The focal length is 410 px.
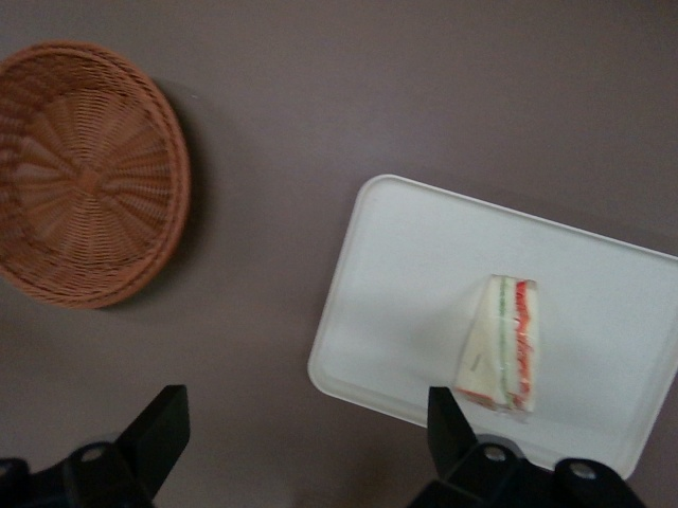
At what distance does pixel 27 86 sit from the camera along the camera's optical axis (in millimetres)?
470

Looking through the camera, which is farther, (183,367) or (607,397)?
(183,367)

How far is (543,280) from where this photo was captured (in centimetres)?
44.8

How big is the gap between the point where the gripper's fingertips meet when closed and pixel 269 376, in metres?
0.359

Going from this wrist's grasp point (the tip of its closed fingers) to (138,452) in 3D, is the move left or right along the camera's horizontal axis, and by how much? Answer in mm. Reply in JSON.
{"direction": "left", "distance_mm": 44}

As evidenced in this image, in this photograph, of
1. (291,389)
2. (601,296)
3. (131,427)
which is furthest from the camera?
(291,389)

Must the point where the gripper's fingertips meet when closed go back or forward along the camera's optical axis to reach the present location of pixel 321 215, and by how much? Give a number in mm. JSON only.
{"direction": "forward", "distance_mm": 311}

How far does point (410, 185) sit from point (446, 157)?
0.049 m

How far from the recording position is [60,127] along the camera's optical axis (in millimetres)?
496

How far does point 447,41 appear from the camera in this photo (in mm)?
438

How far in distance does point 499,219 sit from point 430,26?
0.221 m

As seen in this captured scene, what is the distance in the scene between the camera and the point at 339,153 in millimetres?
465

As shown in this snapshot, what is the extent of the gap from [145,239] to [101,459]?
42.9 cm

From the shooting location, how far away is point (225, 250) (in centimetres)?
49.3

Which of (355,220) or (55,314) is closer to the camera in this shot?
(355,220)

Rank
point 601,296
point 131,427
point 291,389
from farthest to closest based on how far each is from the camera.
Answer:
1. point 291,389
2. point 601,296
3. point 131,427

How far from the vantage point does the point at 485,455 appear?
0.102 m

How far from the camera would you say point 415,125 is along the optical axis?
451 mm

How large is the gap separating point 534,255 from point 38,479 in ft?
1.483

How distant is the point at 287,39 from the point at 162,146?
188 mm

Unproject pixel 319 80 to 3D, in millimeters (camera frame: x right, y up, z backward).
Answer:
(-25, 201, -460)

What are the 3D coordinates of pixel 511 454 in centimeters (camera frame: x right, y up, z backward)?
(4.3, -4.9, -10.3)

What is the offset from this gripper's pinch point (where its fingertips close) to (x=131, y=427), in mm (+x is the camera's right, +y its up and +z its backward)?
(-48, 4, 46)

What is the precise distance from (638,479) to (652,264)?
242 millimetres

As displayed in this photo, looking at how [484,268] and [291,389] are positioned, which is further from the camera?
[291,389]

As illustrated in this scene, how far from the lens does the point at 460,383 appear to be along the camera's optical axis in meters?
0.450

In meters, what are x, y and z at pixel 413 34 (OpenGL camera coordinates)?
(0.078, 0.244, -0.442)
